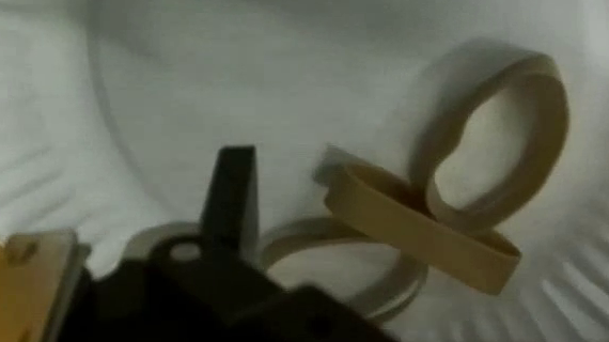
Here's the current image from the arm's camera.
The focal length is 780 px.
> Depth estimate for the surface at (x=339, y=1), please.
Roughly 0.205 m.
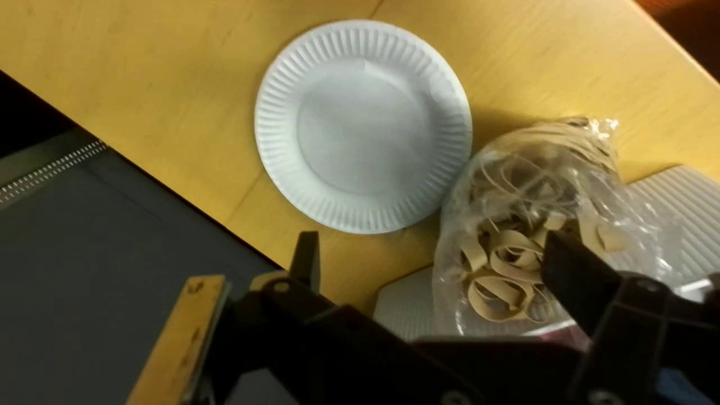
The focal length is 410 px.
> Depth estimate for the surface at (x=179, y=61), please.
Roughly 0.444 m.
